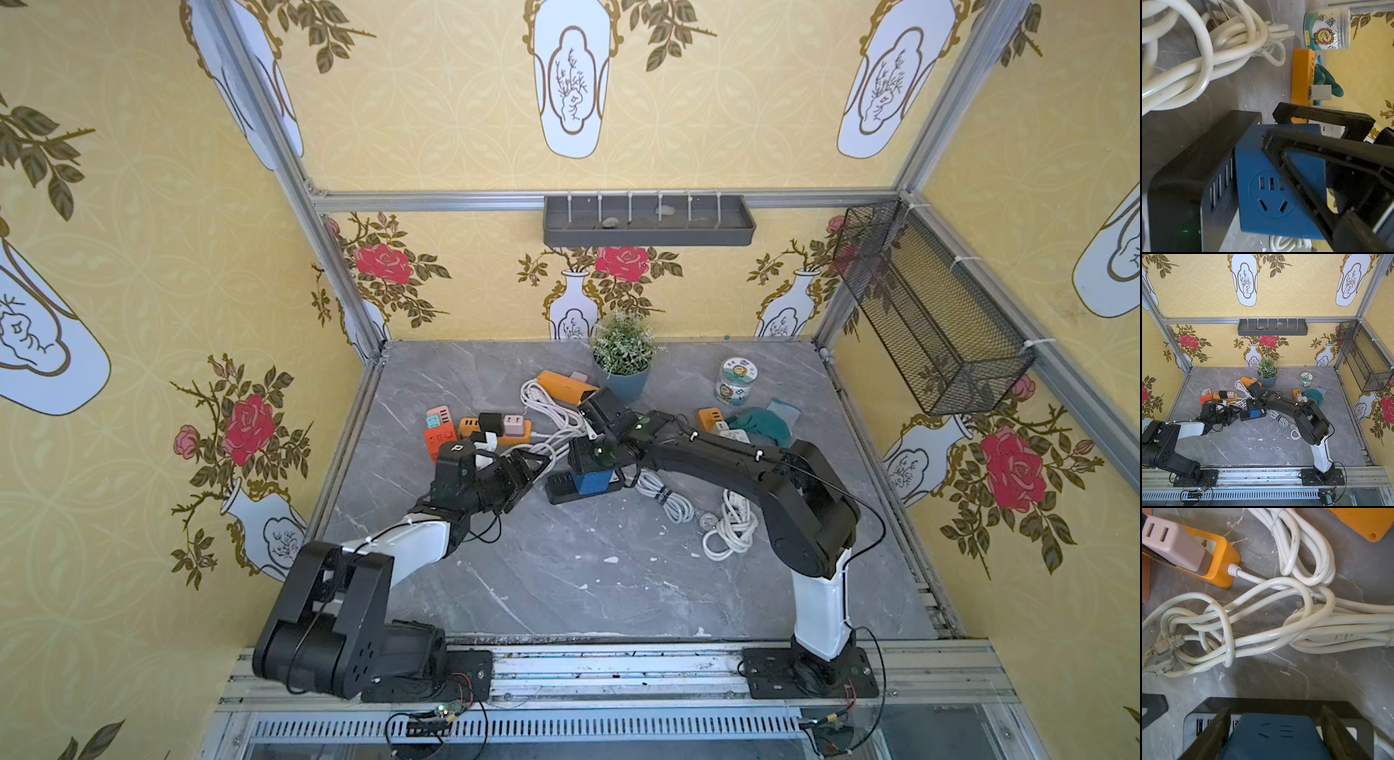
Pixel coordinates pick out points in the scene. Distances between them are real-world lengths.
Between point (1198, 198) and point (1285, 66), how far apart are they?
13.27 inches

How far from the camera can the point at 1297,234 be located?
16.5 centimetres

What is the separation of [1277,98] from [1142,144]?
0.878ft

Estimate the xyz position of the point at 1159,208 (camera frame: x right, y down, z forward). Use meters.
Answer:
(-0.058, 0.040, 0.130)

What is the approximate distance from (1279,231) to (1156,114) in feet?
0.36

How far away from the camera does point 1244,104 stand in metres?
0.29

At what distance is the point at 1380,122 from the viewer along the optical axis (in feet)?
2.58

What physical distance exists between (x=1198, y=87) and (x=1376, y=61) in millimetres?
777

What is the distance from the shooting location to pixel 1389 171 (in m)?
0.14

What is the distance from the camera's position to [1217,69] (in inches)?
6.10

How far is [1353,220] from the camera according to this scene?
0.10 metres

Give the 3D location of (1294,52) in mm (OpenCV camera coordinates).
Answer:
(47, -131, 449)

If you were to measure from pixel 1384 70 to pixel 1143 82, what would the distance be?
798mm

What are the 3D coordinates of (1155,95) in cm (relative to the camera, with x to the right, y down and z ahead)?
(-6.2, -1.6, 12.6)

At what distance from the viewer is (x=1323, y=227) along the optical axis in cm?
15.3

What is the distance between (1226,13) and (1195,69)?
9.8 centimetres

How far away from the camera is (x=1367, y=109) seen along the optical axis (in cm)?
80.0

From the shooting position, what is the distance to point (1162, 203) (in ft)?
0.42
